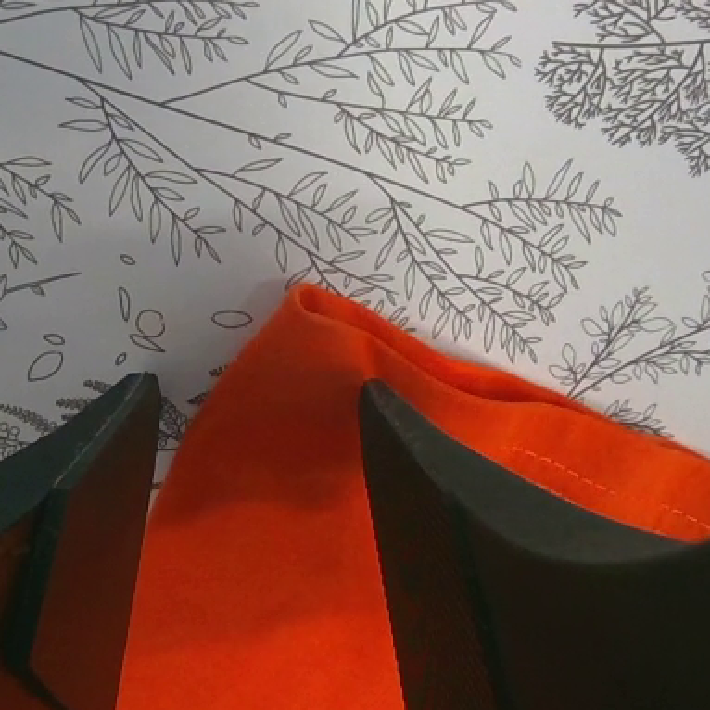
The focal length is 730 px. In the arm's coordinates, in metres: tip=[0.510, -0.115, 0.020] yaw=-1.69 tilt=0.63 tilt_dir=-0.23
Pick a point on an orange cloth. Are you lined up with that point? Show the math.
Orange cloth: pixel (260, 631)
Going straight down, the gripper lands at: (252, 390)
Offset right in the image: about 0.002 m
Offset up in the image: about -0.062 m
Image right, in the arm's axes = (cos(yaw), sin(yaw)) = (cos(-1.69), sin(-1.69)) = (-0.119, -0.993)
Image up, in the arm's axes = (-sin(yaw), cos(yaw)) = (0.993, -0.119)
Move = offset right * image right + offset up * image up = 0.002 * (-0.119, -0.993) + (-0.062) * (0.993, -0.119) = (-0.062, 0.005) m
Goal = tip + move = (0.510, -0.115) + (-0.062, 0.005) = (0.448, -0.110) m
Distance to move = sqrt((-0.062)^2 + 0.005^2) = 0.062 m
Lined up (within 0.02 m)? 0.062 >= 0.02, so no
